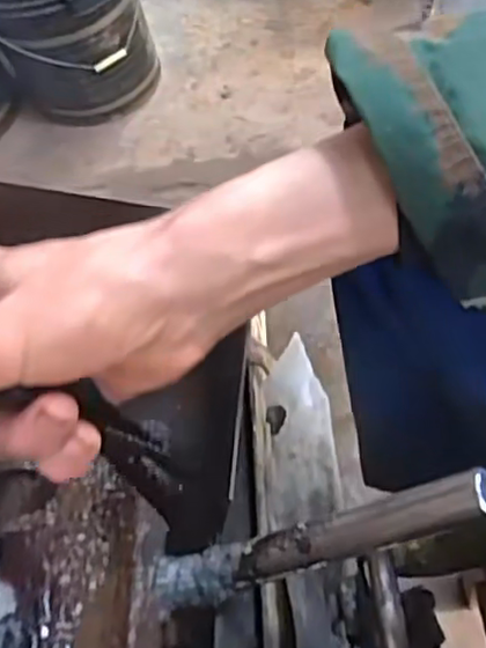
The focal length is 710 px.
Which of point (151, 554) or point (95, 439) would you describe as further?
point (151, 554)

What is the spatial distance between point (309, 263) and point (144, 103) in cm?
163.4

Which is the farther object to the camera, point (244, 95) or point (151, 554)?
point (244, 95)

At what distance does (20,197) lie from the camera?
43.9cm

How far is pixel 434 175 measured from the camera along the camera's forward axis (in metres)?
0.257

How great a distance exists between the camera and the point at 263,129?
5.590ft

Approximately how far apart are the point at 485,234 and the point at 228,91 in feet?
5.321

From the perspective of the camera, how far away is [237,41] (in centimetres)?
186.0

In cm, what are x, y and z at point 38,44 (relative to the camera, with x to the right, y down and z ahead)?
(-44.3, -61.6, 154.3)

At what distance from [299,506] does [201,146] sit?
1.251 m

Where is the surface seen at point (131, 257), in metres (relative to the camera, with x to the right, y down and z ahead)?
(-0.039, -0.027, 0.269)

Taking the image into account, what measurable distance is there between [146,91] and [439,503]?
1.660 meters

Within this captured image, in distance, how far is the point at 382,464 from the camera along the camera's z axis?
2.030 feet

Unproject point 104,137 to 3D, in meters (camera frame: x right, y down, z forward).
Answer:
(-0.352, -0.492, 1.847)

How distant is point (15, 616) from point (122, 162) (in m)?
1.377

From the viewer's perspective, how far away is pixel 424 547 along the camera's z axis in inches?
27.61

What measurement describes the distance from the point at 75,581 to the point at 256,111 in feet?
4.879

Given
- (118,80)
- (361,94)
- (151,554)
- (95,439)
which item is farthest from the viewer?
(118,80)

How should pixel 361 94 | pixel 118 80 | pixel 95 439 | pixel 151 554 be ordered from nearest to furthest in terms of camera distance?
1. pixel 361 94
2. pixel 95 439
3. pixel 151 554
4. pixel 118 80

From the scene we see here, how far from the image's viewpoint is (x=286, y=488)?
1.784 ft

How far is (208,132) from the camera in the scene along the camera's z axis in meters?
1.721

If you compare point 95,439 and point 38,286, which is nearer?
point 38,286

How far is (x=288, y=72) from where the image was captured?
176.6 cm
